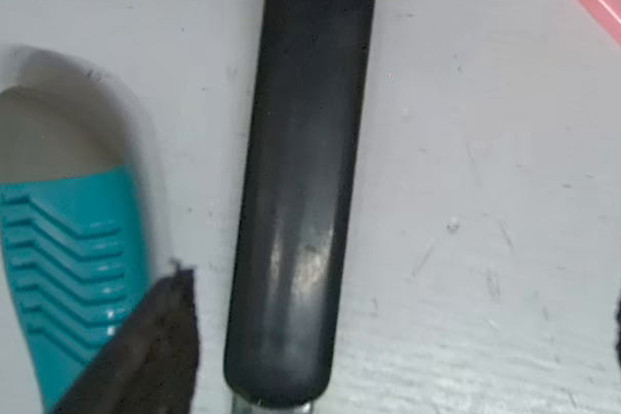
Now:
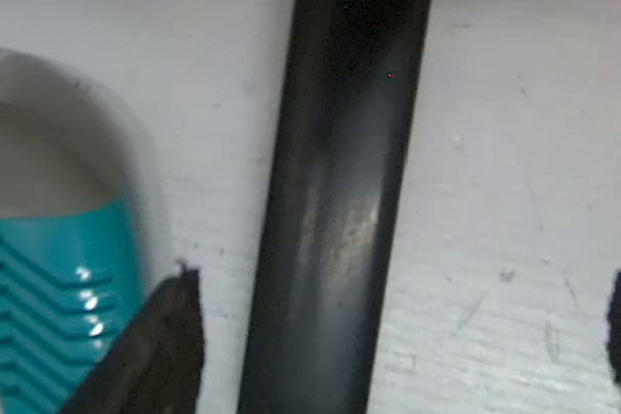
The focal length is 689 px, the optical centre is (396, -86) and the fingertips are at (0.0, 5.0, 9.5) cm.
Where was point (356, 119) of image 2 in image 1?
[317, 96]
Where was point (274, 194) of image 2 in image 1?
[251, 165]
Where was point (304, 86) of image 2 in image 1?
[274, 69]
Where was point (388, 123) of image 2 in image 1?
[344, 98]
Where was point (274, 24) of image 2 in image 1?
[249, 18]
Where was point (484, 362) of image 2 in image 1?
[436, 305]
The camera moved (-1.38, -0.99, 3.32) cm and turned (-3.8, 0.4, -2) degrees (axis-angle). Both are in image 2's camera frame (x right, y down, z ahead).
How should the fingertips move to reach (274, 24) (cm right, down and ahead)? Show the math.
In image 1: (249, 18)
Lens distortion: small
With the camera's turn undone = (249, 18) rotated by (3.8, -0.4, 2) degrees = (242, -33)
Shift in y = -33 - 24 = -57 px
Pixels from centre = -33 - (-86) = 53 px
Depth = (focal length * move down - pixels from centre * move ahead) / shift = (689 * (-0.99) - 53 * 3.32) / (-57) = (-682.11 - 175.96) / (-57) = -858.07 / (-57) = 15.1 cm
Right of the camera ~ -2.7 cm
Down from the camera ~ 2.2 cm
From the fingertips = (right, down, depth) - fingertips = (-2.7, 2.2, 15.1) - (0.0, 5.0, 9.5) = (-2.7, -2.8, 5.6) cm
If I closed now, would that point be between the fingertips? no
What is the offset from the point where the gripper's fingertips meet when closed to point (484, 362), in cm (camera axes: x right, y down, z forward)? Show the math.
In image 1: (436, 305)
Lens distortion: small
With the camera's turn undone = (436, 305) rotated by (3.8, -0.4, 2) degrees = (417, 248)
Shift in y = 248 - 362 = -114 px
Pixels from centre = 248 - (-86) = 334 px
Depth = (focal length * move down - pixels from centre * move ahead) / shift = (689 * (-0.99) - 334 * 3.32) / (-114) = (-682.11 - 1108.88) / (-114) = -1790.99 / (-114) = 15.7 cm
Right of the camera ~ 2.0 cm
Down from the camera ~ 9.6 cm
From the fingertips = (right, down, depth) - fingertips = (2.0, 9.6, 15.7) - (0.0, 5.0, 9.5) = (2.0, 4.6, 6.2) cm
If I closed now, would that point be between the fingertips? no
